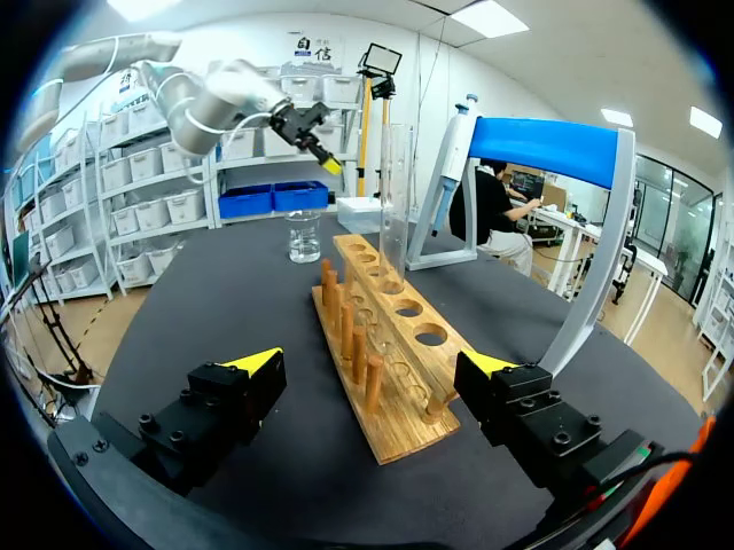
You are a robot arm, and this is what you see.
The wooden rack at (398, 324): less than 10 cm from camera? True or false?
False.
